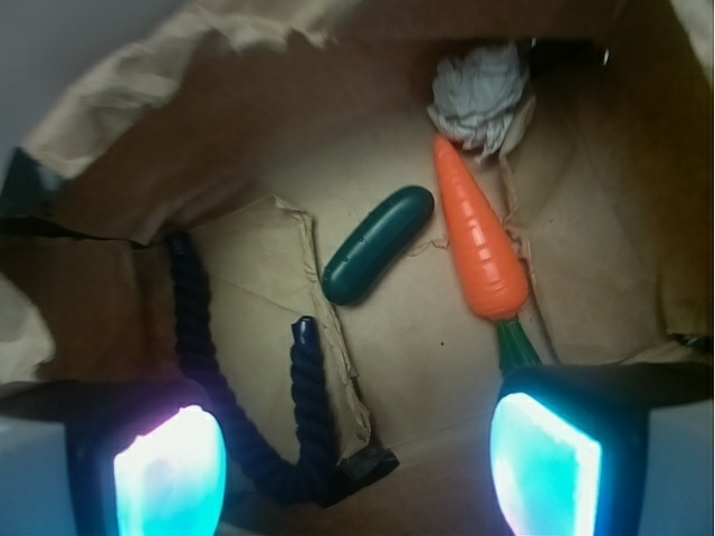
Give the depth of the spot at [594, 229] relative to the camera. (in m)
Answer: Roughly 0.186 meters from the viewpoint.
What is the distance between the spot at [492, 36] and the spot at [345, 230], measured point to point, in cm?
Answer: Estimated: 11.8 centimeters.
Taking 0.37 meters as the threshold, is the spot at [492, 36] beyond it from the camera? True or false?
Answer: false
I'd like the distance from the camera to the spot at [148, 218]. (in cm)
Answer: Approximately 19.2 centimeters.
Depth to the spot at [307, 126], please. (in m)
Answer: Estimated at 0.204 meters.
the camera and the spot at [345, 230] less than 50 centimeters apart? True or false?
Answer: true
